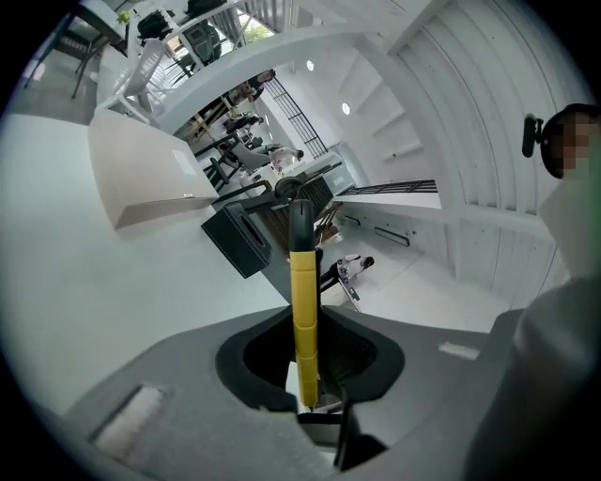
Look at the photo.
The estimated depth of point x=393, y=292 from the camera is 89.3 inches.
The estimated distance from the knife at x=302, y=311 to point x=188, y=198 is 13.0 inches.
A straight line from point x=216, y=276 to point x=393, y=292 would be 114.2 inches long.
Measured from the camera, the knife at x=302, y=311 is 3.0 inches away.
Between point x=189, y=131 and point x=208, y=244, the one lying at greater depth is point x=189, y=131.
